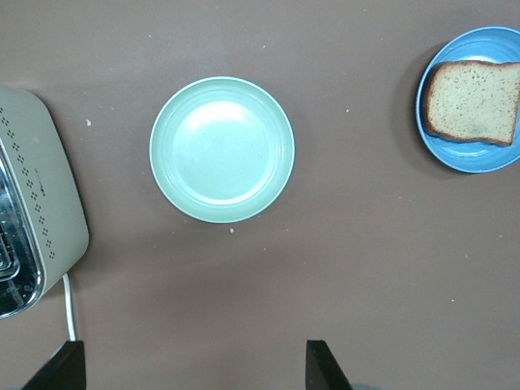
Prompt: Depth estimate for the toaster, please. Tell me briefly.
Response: Looking through the camera, the toaster is about 43.7 cm away.

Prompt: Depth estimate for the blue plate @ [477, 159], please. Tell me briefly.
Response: Looking through the camera, the blue plate @ [477, 159] is about 54.2 cm away.

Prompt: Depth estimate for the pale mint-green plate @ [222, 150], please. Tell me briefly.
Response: Looking through the camera, the pale mint-green plate @ [222, 150] is about 53.0 cm away.

